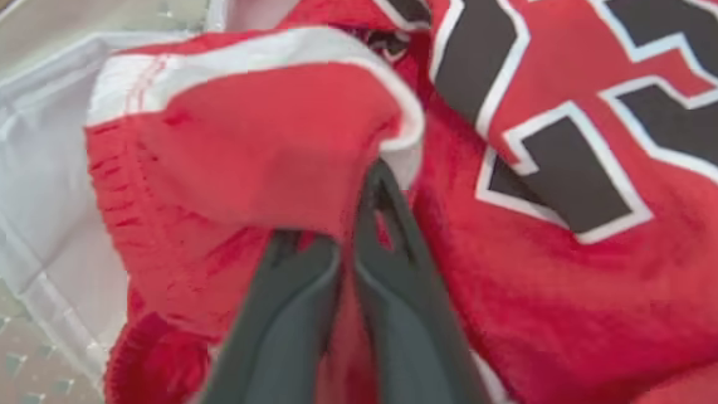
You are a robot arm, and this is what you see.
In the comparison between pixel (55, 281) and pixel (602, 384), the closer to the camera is pixel (602, 384).
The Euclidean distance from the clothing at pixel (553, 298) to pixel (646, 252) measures 0.02 m.
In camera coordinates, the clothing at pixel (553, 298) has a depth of 0.13 m.
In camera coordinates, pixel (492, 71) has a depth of 0.13 m.
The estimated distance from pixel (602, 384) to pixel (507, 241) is 0.03 m.
